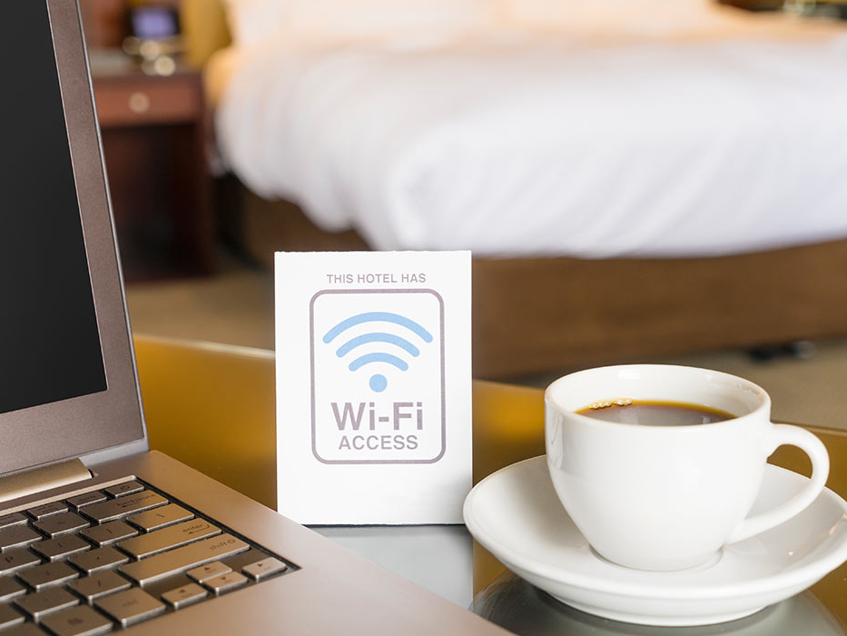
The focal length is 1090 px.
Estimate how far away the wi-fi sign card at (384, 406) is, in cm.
61.5
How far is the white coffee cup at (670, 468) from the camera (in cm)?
48.8
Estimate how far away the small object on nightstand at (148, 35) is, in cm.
388.9
